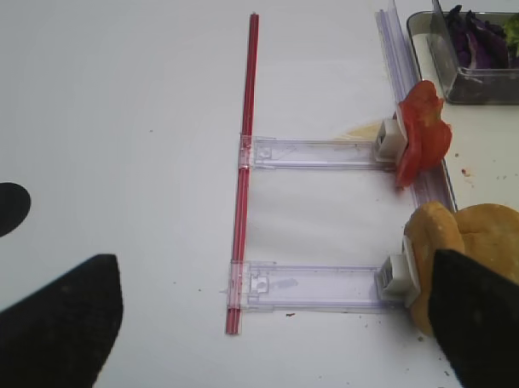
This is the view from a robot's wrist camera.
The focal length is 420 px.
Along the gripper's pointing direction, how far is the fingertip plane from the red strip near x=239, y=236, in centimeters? 22.0
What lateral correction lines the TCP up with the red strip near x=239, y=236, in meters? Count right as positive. -0.028
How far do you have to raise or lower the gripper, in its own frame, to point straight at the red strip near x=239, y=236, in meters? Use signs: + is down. 0.105
